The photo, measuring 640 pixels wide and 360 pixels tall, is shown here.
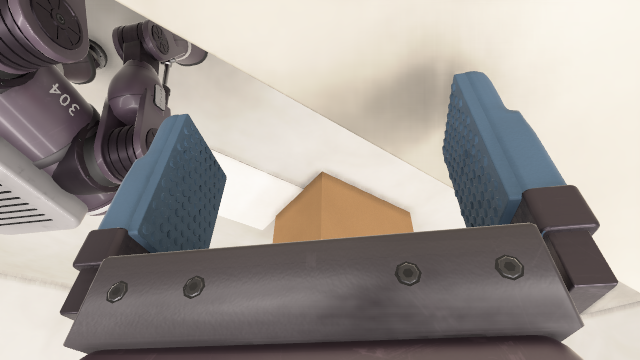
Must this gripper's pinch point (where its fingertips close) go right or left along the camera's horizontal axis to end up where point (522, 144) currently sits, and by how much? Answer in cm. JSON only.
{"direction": "right", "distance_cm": 5.1}

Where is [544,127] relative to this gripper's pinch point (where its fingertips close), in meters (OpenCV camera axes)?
(0.099, -0.005, 0.015)

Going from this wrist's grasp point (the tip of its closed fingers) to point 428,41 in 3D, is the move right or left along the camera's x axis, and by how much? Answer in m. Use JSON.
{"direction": "right", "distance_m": 0.038}

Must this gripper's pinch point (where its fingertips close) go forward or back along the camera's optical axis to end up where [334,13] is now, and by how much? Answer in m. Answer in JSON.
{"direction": "back", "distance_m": 0.021}

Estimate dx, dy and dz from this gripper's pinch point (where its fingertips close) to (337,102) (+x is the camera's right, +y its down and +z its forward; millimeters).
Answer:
(6, -14, 6)

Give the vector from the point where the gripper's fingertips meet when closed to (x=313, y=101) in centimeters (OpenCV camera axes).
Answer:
(-0.4, -1.4, 0.6)

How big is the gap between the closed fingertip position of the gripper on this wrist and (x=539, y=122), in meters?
0.096

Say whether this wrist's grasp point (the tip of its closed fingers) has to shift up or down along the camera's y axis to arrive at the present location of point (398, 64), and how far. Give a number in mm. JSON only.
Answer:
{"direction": "up", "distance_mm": 25}

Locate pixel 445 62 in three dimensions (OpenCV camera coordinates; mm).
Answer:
(47, -44, 122)

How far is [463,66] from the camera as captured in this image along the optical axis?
0.404ft

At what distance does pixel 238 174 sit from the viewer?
1.375 metres

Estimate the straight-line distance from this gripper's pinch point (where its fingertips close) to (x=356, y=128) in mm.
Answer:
24

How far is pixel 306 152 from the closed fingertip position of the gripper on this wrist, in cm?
115.4

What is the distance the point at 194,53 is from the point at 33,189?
0.474m

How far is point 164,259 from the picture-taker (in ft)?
0.241

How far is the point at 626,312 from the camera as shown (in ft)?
8.111

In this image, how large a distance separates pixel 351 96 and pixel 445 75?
37 millimetres

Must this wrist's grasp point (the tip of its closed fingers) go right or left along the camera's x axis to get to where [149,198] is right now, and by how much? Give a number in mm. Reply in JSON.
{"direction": "left", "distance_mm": 51}

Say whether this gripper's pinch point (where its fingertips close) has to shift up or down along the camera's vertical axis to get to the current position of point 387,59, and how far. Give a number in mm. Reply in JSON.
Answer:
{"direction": "up", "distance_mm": 26}

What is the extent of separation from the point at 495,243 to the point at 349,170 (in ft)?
4.263
